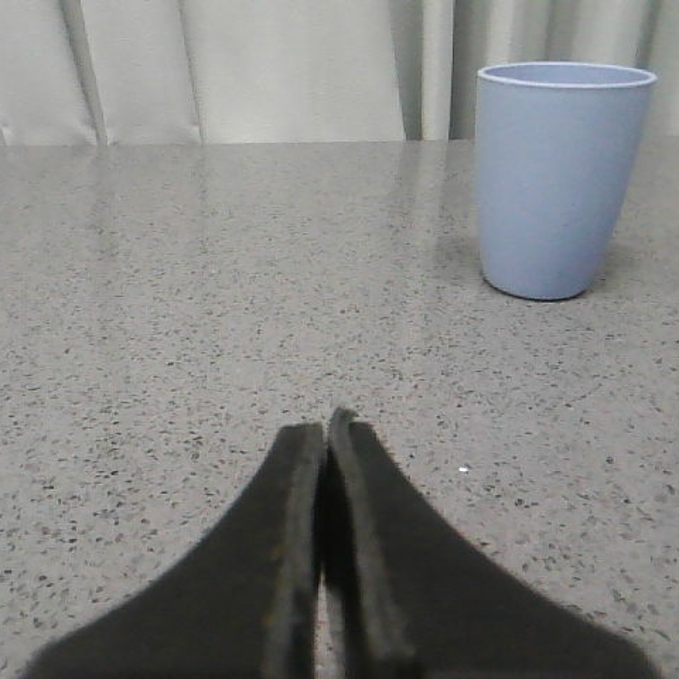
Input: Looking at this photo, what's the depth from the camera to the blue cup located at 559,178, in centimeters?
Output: 31.0
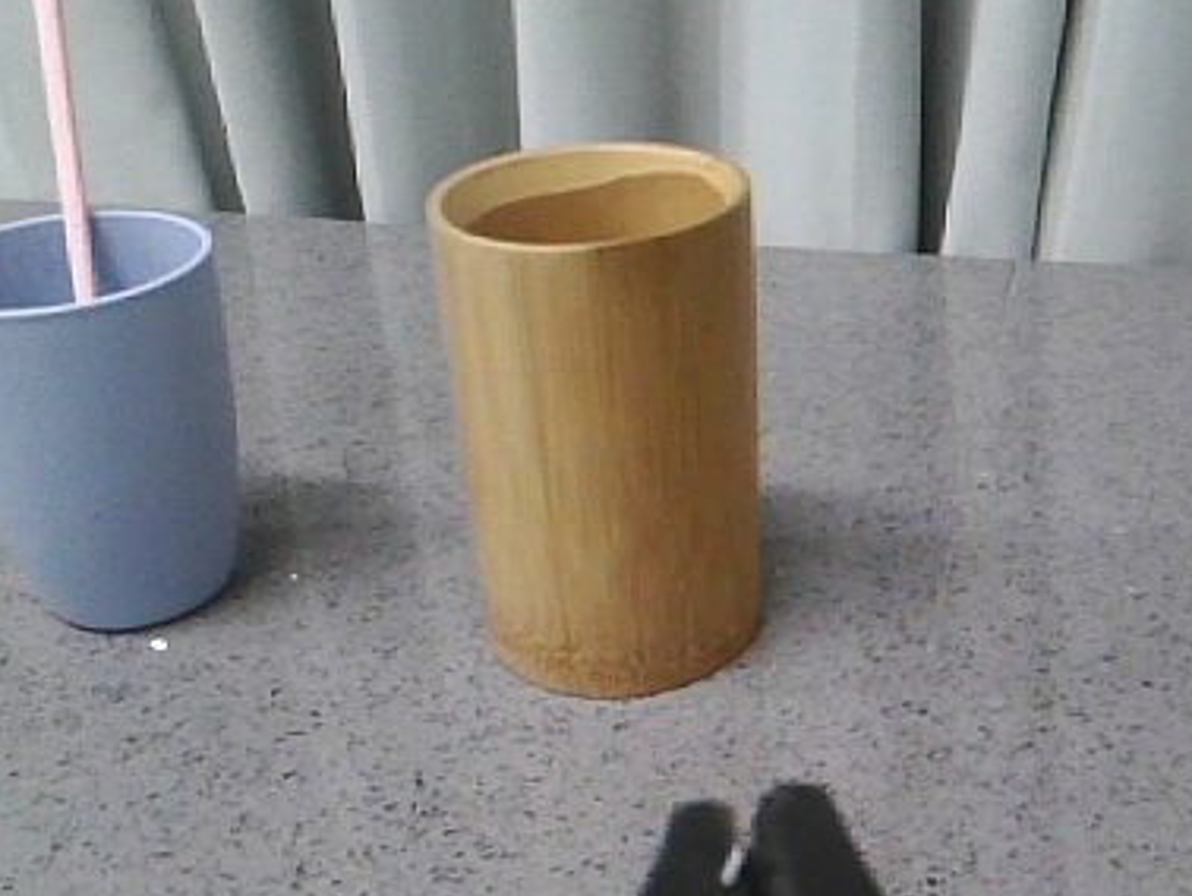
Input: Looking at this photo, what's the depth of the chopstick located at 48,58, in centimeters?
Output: 44.0
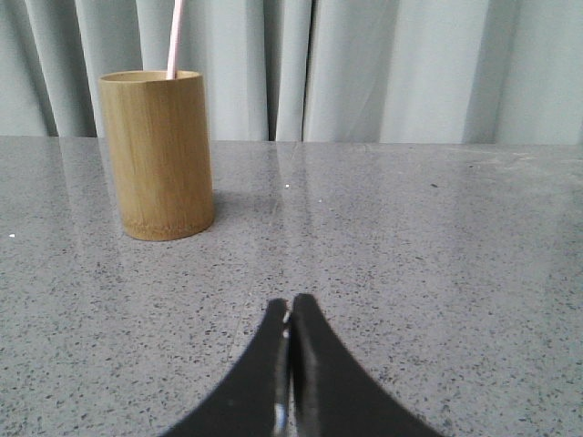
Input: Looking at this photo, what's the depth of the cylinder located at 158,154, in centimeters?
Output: 34.0
